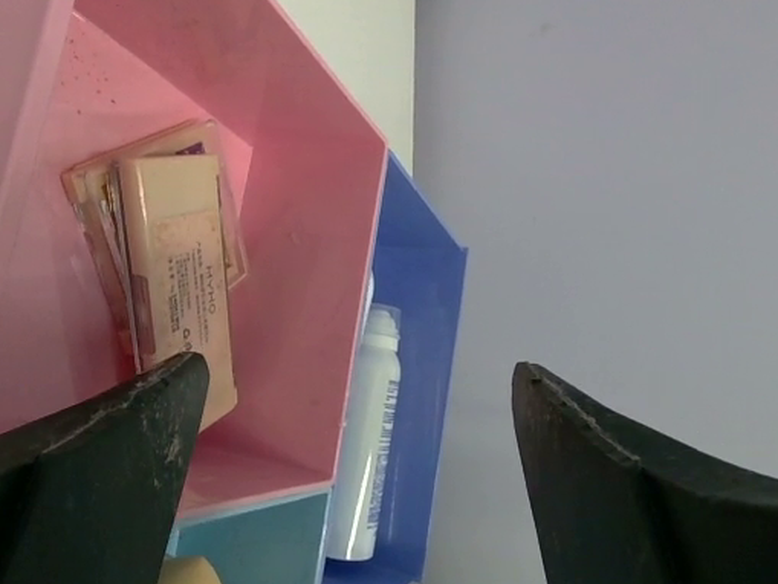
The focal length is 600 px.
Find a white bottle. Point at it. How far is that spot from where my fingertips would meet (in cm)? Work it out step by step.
Where the fingertips would meet: pixel (354, 371), depth ≈ 14.9 cm
White bottle: pixel (373, 390), depth ≈ 37.4 cm
Forward = object depth - fingertip depth = 37.4 - 14.9 = 22.5 cm
Right of the fingertips ≈ 0.3 cm
Down from the fingertips ≈ 3.7 cm
Straight-line distance = √(forward² + right² + down²) = √(22.5² + 0.3² + 3.7²) = 22.8 cm
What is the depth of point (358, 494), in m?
0.364
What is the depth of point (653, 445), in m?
0.090
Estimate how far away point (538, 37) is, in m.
0.498
